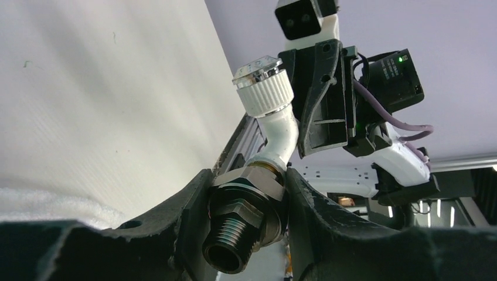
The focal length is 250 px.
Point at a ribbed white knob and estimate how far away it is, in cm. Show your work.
Position in the image: (261, 81)
Endpoints: (253, 62), (274, 112)
Apparent size = √((274 − 253)² + (112 − 62)²) = 54 px
Physical size ≈ 3.7 cm
Distance = focal length × physical size / apparent size = 250 × 3.7 / 54 = 17.1 cm
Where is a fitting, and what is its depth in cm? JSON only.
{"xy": [249, 194], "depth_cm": 12.1}
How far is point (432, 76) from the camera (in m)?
0.67
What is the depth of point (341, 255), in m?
0.06
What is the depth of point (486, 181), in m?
3.50
